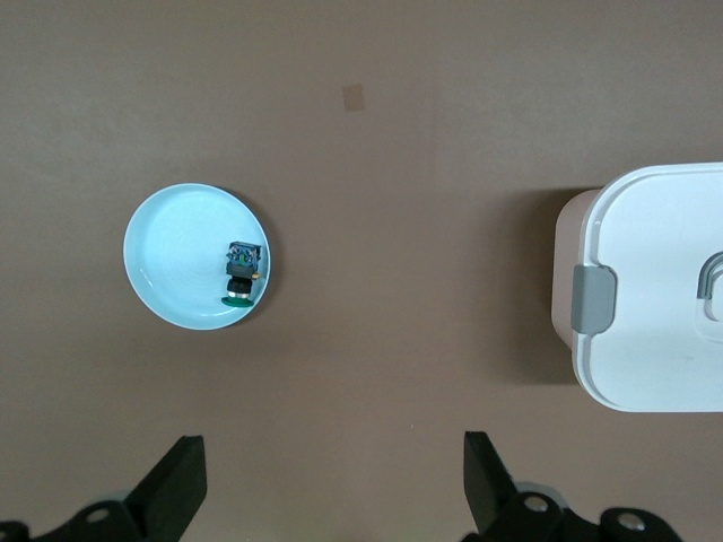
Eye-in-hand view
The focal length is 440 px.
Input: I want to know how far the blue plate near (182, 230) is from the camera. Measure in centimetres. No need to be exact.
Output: 55 cm
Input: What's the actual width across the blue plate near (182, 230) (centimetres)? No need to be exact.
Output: 18 cm
